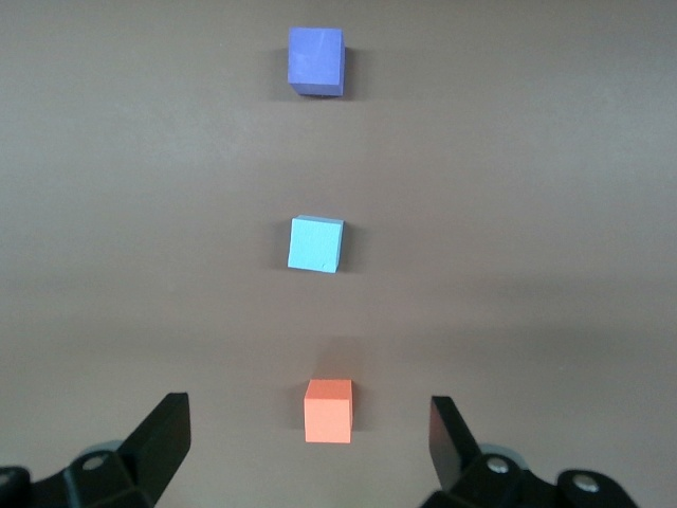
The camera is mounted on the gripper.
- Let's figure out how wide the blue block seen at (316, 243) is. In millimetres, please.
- 61mm
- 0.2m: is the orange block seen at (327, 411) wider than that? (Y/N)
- N
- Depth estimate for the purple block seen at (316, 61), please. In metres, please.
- 0.459m
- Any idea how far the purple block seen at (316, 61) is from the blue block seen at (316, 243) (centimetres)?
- 20.6cm
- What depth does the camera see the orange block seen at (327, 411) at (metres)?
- 0.533m
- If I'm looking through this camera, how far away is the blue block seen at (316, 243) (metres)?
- 0.483m
